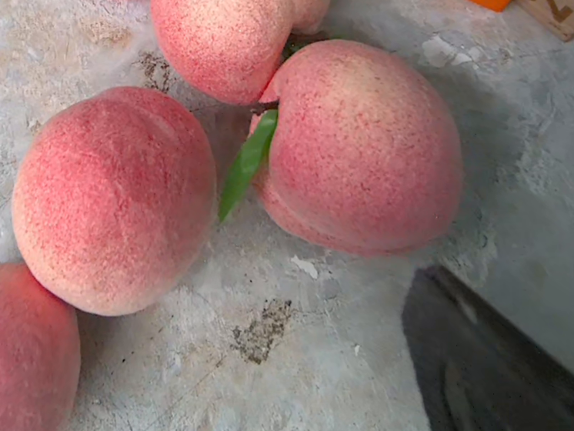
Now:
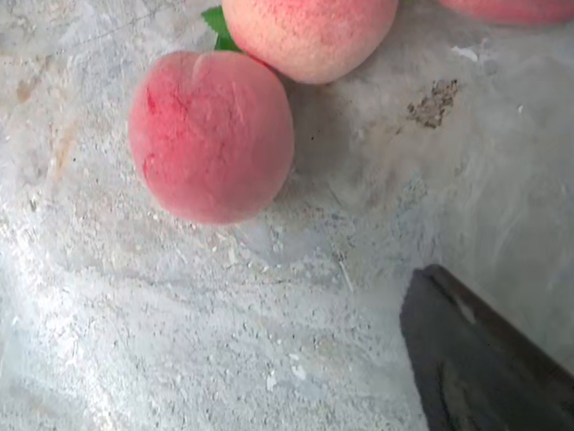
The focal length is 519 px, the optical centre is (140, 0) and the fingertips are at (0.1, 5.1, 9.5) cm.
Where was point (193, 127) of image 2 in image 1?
out of view
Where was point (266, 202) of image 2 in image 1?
out of view
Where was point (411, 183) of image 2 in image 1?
out of view
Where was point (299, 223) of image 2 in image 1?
out of view
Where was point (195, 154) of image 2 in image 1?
out of view
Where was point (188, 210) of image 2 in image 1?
out of view
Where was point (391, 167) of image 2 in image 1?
[205, 411]
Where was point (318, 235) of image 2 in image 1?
out of view
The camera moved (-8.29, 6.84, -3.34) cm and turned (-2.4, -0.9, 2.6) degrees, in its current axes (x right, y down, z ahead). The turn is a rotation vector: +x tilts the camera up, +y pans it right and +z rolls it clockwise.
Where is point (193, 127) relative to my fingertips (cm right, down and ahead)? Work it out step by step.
Match in image 1: out of view, so can't triangulate
Depth by eye ≈ 19.6 cm
Right of the camera ≈ 2.0 cm
Down from the camera ≈ 4.5 cm
Offset = (right, down, depth) - fingertips = (2.0, 4.5, 19.6) - (0.1, 5.1, 9.5) = (1.9, -0.6, 10.1) cm
Between the fingers? no
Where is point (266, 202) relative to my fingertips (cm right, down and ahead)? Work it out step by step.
Match in image 1: out of view, so can't triangulate
Depth by eye ≈ 21.5 cm
Right of the camera ≈ 5.2 cm
Down from the camera ≈ 7.8 cm
Offset = (right, down, depth) - fingertips = (5.2, 7.8, 21.5) - (0.1, 5.1, 9.5) = (5.1, 2.7, 12.0) cm
Between the fingers? no
